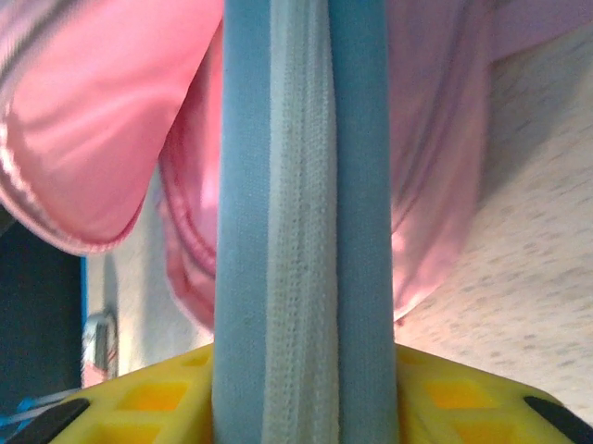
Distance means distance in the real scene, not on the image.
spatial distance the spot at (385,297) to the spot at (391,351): 10 millimeters.
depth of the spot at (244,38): 65 millimeters.
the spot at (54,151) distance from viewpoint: 201 millimeters.
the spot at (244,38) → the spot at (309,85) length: 16 millimeters.
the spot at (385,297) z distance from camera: 64 millimeters.
